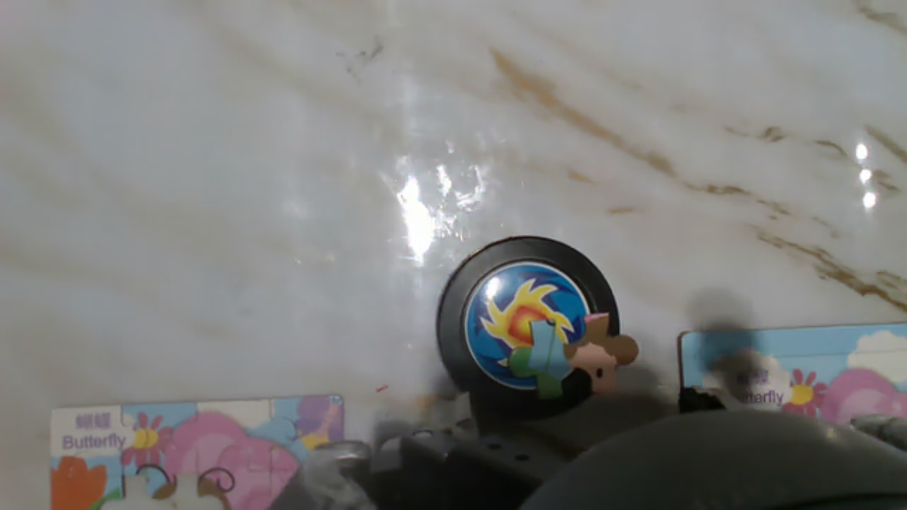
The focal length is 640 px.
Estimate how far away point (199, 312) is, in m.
0.276
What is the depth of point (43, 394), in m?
0.272
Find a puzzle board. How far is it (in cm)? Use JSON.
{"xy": [190, 454], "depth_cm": 27.1}
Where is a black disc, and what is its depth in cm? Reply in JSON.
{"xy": [527, 289], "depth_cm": 25.1}
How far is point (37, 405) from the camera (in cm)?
27.2
